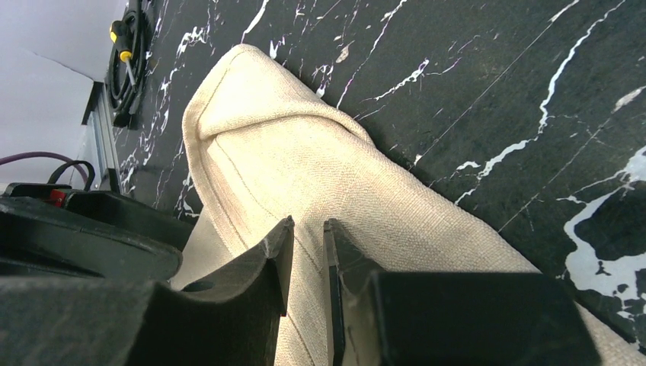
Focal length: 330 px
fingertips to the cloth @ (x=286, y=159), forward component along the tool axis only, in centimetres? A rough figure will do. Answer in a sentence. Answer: In the gripper's forward direction, the gap from the tips to the cloth @ (x=286, y=159) measures 3 centimetres.
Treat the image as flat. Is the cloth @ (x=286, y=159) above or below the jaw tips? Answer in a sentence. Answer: The cloth @ (x=286, y=159) appears above the jaw tips in the image.
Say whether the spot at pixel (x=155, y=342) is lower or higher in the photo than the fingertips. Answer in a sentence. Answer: In the photo, the spot at pixel (x=155, y=342) appears lower than the fingertips.
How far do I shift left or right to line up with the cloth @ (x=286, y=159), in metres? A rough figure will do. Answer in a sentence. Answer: Lining my fingers up with the cloth @ (x=286, y=159) takes a sideways move of 0.01 metres to the left.
